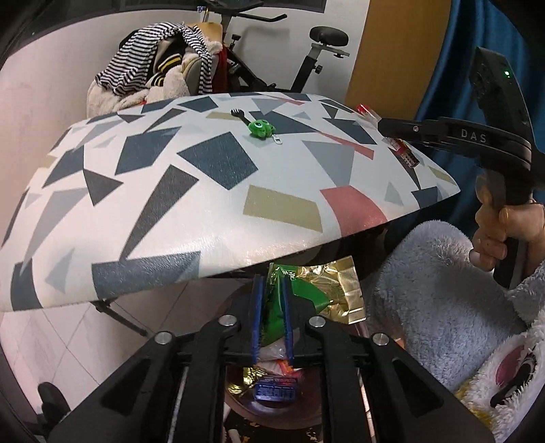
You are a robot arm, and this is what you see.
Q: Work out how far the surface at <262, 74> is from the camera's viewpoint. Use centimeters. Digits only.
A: 117.9
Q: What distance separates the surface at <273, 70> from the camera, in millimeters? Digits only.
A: 1133
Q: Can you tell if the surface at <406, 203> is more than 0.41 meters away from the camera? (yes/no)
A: No.
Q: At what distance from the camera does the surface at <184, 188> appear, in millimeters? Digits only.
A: 235
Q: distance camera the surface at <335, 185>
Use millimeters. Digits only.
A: 274
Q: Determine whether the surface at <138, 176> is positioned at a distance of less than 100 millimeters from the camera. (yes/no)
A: No.
